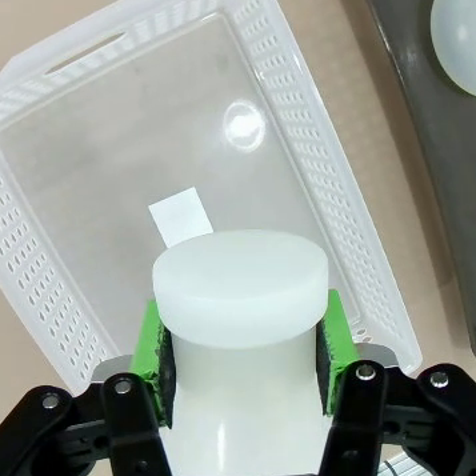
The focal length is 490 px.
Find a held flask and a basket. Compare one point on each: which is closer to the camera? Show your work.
Held flask: pixel (243, 304), depth ≈ 12.2 cm
Basket: pixel (50, 223), depth ≈ 32.5 cm
Depths: 12.2 < 32.5
Closer to the camera: held flask
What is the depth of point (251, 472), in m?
0.130
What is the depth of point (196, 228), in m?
0.338
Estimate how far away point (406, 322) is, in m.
0.289
